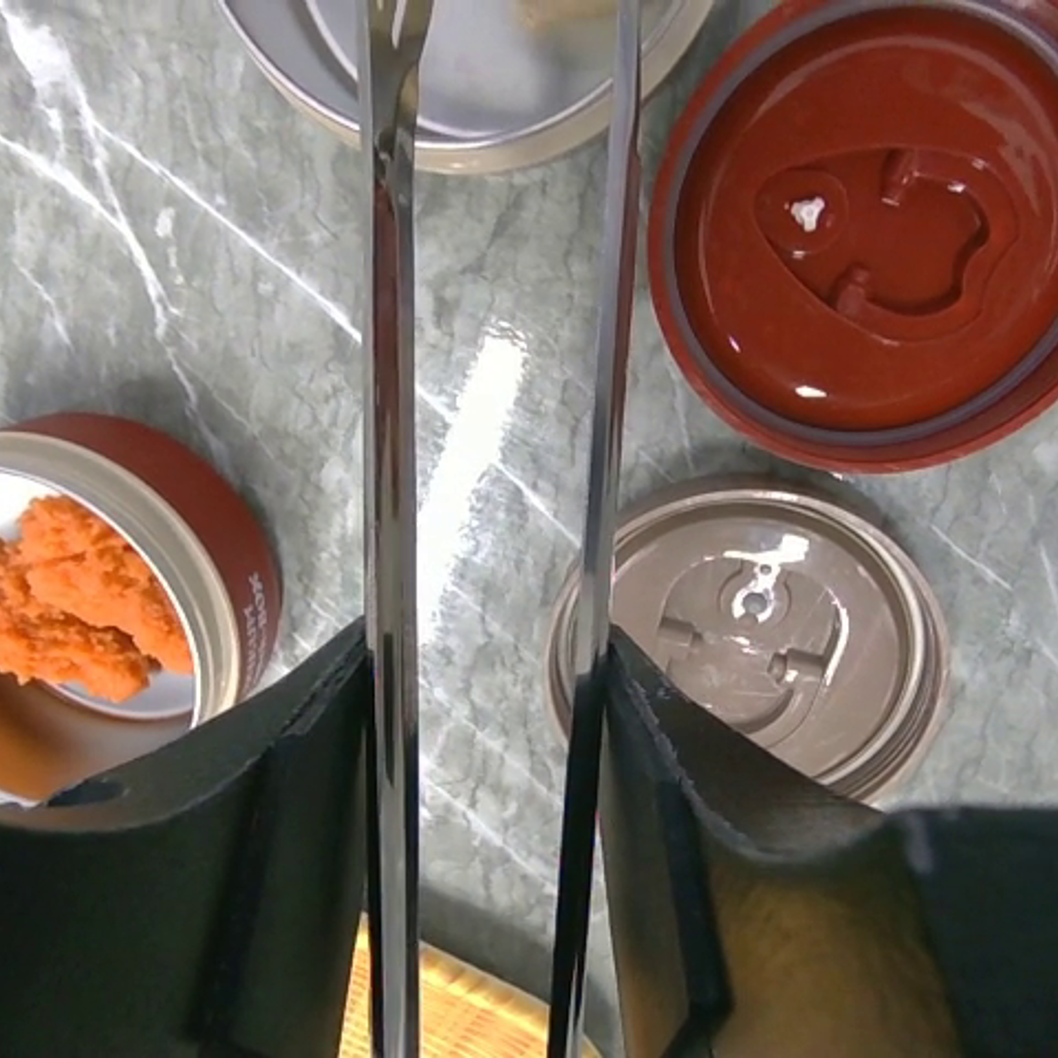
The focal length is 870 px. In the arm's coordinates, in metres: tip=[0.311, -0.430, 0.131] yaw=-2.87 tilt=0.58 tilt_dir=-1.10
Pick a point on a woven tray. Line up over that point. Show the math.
Woven tray: pixel (477, 1015)
Going straight down, the gripper lands at: (558, 474)
Offset right in the image ≈ -0.024 m
Offset up in the image ≈ -0.203 m
Image right, in the arm's axes = (cos(yaw), sin(yaw)) = (cos(-2.87), sin(-2.87)) = (-0.963, -0.268)
Image up, in the arm's axes = (-sin(yaw), cos(yaw)) = (0.268, -0.963)
Move = offset right · image right + offset up · image up = -0.024 · (-0.963, -0.268) + (-0.203) · (0.268, -0.963) = (-0.031, 0.202) m
New position = tip + move = (0.311, -0.430) + (-0.031, 0.202) = (0.280, -0.228) m
Length of the move = √((-0.031)² + 0.202²) = 0.204 m
Lined up before moving (within 0.02 m)? 0.204 ≥ 0.02, so no
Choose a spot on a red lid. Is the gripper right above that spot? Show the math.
Red lid: pixel (904, 247)
Going straight down, the gripper lands at: (558, 474)
Offset right in the image ≈ 0.088 m
Offset up in the image ≈ 0.066 m
Image right, in the arm's axes = (cos(yaw), sin(yaw)) = (cos(-2.87), sin(-2.87)) = (-0.963, -0.268)
Image up, in the arm's axes = (-sin(yaw), cos(yaw)) = (0.268, -0.963)
Move = offset right · image right + offset up · image up = 0.088 · (-0.963, -0.268) + 0.066 · (0.268, -0.963) = (-0.067, -0.087) m
New position = tip + move = (0.311, -0.430) + (-0.067, -0.087) = (0.244, -0.517) m
Length of the move = √((-0.067)² + (-0.087)²) = 0.110 m
Lined up (within 0.02 m)? 0.110 ≥ 0.02, so no
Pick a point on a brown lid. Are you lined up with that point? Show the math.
Brown lid: pixel (772, 600)
Going straight down, the gripper lands at: (558, 474)
Offset right in the image ≈ 0.066 m
Offset up in the image ≈ -0.035 m
Image right, in the arm's axes = (cos(yaw), sin(yaw)) = (cos(-2.87), sin(-2.87)) = (-0.963, -0.268)
Image up, in the arm's axes = (-sin(yaw), cos(yaw)) = (0.268, -0.963)
Move = offset right · image right + offset up · image up = 0.066 · (-0.963, -0.268) + (-0.035) · (0.268, -0.963) = (-0.073, 0.016) m
New position = tip + move = (0.311, -0.430) + (-0.073, 0.016) = (0.238, -0.414) m
Length of the move = √((-0.073)² + 0.016²) = 0.075 m
Lined up (within 0.02 m)? 0.075 ≥ 0.02, so no
